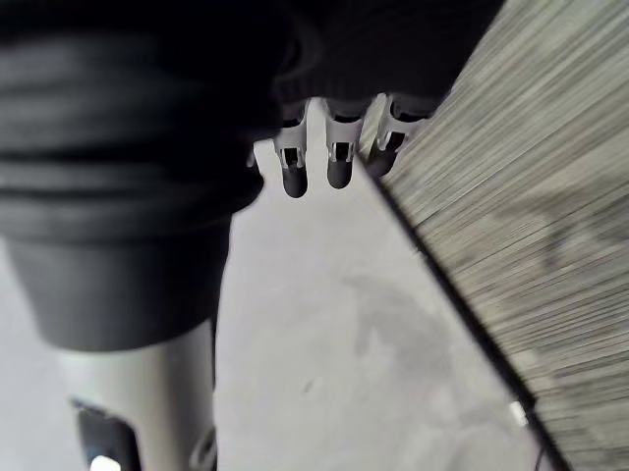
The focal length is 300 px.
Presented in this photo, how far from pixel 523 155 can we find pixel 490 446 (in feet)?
1.71

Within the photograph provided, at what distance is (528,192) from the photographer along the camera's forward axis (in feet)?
1.82

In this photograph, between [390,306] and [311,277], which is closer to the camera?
[311,277]

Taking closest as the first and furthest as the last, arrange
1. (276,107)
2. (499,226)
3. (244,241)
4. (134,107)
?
(134,107) < (276,107) < (244,241) < (499,226)

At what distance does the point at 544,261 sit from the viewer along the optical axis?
1.824 ft

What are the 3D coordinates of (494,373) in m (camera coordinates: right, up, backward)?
(0.386, -0.261, -0.607)

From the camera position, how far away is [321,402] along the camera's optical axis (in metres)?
0.38

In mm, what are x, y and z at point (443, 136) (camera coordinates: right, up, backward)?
(297, 239, -643)

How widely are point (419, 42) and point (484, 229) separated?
25.72 inches

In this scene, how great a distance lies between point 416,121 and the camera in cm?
13.0

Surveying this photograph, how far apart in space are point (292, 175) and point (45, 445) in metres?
0.30

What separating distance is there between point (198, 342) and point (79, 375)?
0.075 feet

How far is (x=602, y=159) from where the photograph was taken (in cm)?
47.1

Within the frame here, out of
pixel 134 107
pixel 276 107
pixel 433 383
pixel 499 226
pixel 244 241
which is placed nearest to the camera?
pixel 134 107

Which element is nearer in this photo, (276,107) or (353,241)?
(276,107)

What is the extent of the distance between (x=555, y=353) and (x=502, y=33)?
2.004ft

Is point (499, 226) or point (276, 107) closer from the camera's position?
point (276, 107)

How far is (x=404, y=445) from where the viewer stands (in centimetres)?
41.1

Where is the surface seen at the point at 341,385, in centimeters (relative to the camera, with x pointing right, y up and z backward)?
(4.8, -19.2, -40.9)

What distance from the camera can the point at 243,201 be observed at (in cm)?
6.6

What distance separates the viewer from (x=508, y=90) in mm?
544

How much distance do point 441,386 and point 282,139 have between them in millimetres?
535

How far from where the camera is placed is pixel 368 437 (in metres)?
0.39
